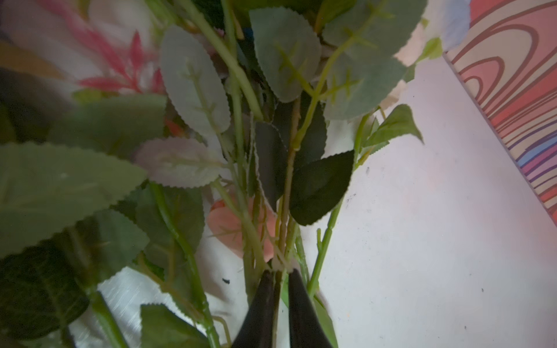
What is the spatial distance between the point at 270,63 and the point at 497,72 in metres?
0.322

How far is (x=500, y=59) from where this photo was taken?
0.747 ft

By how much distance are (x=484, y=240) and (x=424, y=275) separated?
11.6 cm

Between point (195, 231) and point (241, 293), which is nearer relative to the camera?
point (195, 231)

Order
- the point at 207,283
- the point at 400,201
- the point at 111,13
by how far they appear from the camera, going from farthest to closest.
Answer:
the point at 400,201 → the point at 207,283 → the point at 111,13

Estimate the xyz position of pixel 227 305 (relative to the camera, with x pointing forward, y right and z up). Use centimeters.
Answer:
(12.7, -3.4, -8.2)

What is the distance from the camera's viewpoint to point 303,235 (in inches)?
5.88

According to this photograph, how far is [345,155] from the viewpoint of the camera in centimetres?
9.1

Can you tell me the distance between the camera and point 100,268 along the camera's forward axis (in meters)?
0.084

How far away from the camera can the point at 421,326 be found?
19.7cm

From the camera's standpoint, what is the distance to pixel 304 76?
7.9 cm

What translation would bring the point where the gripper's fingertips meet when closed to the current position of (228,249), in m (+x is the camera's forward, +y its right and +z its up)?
(0.034, -0.034, 0.002)

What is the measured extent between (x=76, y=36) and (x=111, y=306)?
12.0 cm

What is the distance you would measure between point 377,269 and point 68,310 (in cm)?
20.1

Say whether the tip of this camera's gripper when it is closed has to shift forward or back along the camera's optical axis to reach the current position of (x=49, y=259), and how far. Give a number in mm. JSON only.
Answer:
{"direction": "back", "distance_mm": 23}

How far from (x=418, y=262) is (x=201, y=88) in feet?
0.788

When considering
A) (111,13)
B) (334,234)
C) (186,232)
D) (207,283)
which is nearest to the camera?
(111,13)

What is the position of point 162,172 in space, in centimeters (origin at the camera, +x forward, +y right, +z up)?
(7.1, -4.3, -0.1)

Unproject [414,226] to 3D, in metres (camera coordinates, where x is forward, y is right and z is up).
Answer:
(0.197, 0.136, -0.052)

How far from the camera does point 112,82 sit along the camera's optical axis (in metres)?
0.071

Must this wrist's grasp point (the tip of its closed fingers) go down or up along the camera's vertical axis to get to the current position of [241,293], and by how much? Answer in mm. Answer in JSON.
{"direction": "down", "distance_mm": 26}

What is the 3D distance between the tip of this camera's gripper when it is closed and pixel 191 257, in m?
0.046

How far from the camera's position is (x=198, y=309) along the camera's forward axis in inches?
3.83

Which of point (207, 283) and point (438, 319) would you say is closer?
point (207, 283)

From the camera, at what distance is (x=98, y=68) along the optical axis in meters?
0.068

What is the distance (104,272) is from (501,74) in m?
0.409

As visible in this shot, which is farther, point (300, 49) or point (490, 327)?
point (490, 327)
